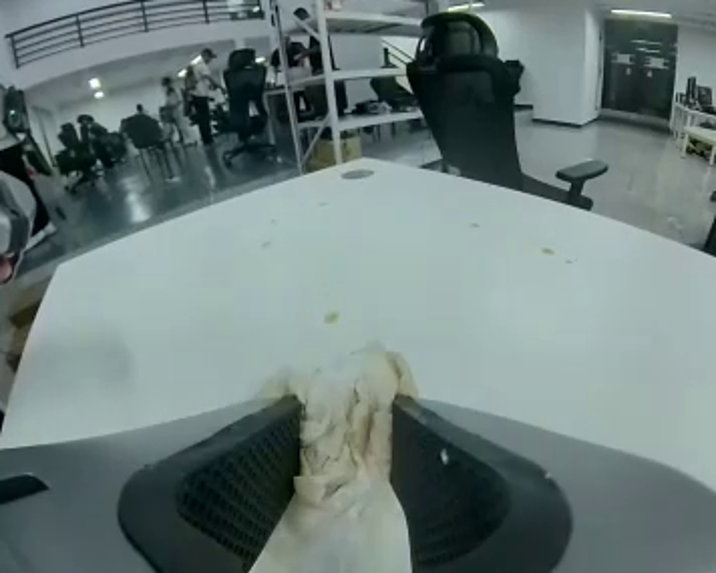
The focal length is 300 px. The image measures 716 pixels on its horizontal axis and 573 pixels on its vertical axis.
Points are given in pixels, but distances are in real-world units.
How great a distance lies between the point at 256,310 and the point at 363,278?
0.297 feet

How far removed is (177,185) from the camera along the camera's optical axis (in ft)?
9.067

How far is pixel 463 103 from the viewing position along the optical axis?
2.511 feet

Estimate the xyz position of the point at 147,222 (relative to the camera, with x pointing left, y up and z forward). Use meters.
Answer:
(1.747, 0.507, 2.165)

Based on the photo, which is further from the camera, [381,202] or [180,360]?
[381,202]

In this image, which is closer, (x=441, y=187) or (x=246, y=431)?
(x=246, y=431)

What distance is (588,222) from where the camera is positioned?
0.290m

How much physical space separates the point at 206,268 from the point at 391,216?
21.5 cm

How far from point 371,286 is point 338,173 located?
345mm

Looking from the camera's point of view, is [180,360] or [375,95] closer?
[180,360]

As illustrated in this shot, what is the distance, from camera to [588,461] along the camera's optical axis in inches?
4.53

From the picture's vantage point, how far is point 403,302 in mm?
224

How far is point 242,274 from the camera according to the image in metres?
0.277

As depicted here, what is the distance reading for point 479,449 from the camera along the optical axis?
0.069 metres

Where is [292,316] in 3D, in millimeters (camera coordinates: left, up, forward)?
(48, -23, 223)

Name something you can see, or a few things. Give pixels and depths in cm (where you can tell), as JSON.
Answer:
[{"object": "crumpled tissue", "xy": [342, 433], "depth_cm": 10.5}, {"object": "white shelf rack", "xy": [359, 71]}]

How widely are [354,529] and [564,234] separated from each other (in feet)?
1.014

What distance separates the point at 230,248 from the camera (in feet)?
1.064
